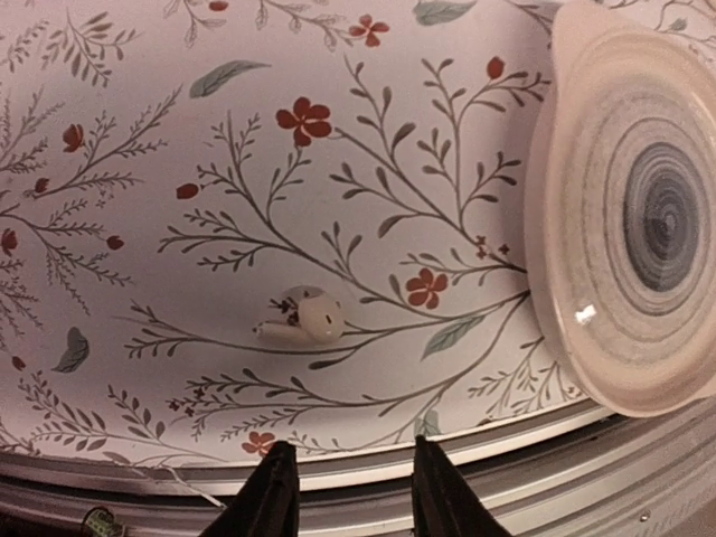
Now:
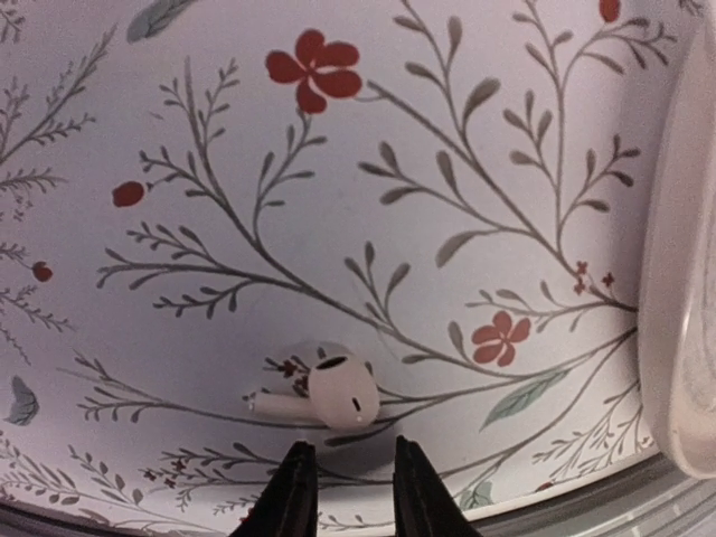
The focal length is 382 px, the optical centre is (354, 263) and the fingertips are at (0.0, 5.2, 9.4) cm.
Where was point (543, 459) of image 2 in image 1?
[477, 394]
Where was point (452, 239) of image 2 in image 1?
[387, 220]
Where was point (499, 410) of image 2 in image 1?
[433, 344]
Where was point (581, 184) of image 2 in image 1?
[474, 184]
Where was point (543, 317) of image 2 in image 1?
[456, 273]
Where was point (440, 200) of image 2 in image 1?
[379, 196]
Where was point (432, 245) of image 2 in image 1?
[375, 224]
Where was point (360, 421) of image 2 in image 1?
[331, 334]
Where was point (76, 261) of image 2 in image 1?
[144, 234]
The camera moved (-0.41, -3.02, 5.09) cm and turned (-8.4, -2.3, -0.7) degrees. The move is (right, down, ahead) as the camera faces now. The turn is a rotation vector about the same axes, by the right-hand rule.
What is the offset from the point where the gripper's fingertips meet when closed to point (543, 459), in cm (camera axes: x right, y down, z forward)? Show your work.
Same point in image 1: (477, 394)
Lens distortion: too large to triangulate
Estimated depth ≈ 10.3 cm
Right of the camera ≈ 6.1 cm
Down from the camera ≈ 6.4 cm
From the fingertips = (right, down, depth) - fingertips = (6.1, 6.4, 10.3) - (0.0, 5.2, 9.4) = (6.1, 1.2, 0.9) cm
Between the fingers? no
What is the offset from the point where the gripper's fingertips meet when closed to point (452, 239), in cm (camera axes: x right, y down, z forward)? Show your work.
Same point in image 1: (387, 220)
Lens distortion: small
Without the rotation = (387, 220) rotated by (8.4, 2.3, 0.7) degrees = (405, 162)
Shift in y = 162 - 239 = -77 px
Pixels from centre = 162 - 263 = -101 px
Depth = (focal length * move down - pixels from centre * move ahead) / shift = (382 * (-3.02) - (-101) * 5.09) / (-77) = (-1153.64 - (-514.09)) / (-77) = -639.55 / (-77) = 8.3 cm
Right of the camera = (x - centre x) * depth / focal length = (452 - 354) * 8.3 / 382 = 2.1 cm
Down from the camera = (y - centre y) * depth / focal length = (239 - 263) * 8.3 / 382 = -0.5 cm
From the fingertips = (right, down, depth) - fingertips = (2.1, -0.5, 8.3) - (0.0, 5.2, 9.4) = (2.1, -5.7, -1.1) cm
Between the fingers? no
